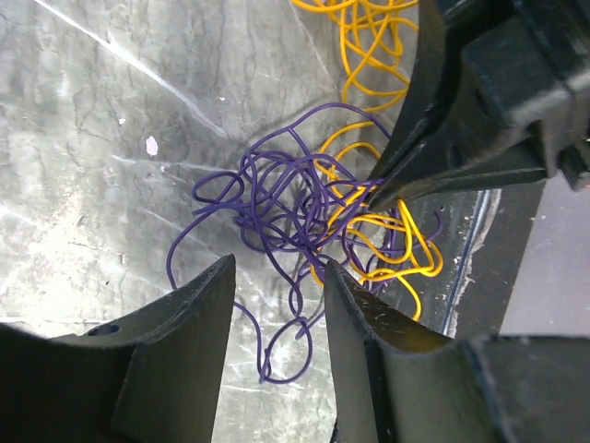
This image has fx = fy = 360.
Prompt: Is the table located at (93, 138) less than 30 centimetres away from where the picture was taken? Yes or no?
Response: Yes.

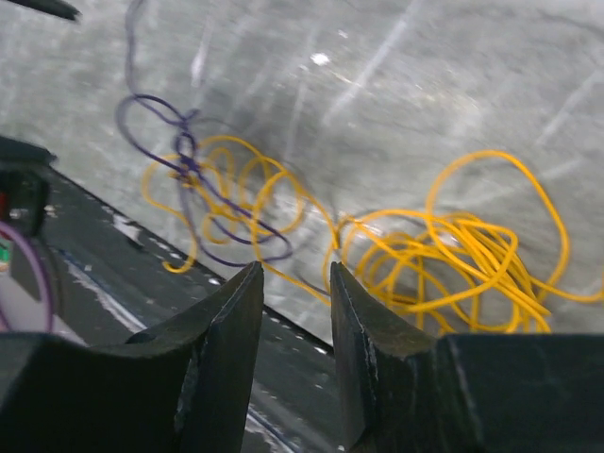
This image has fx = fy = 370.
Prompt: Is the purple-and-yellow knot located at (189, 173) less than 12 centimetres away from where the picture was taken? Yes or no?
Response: No.

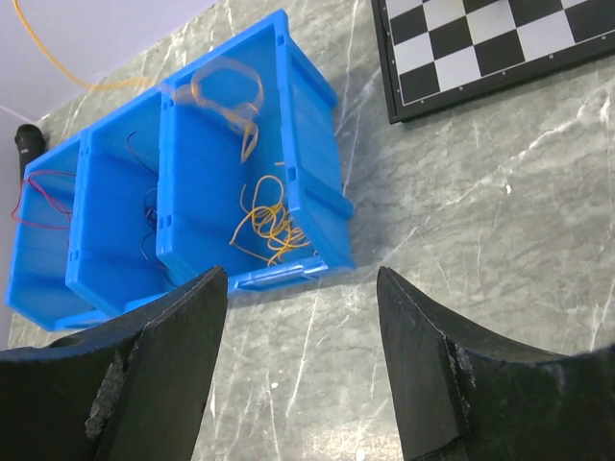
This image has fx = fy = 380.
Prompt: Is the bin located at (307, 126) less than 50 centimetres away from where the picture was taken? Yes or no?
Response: Yes.

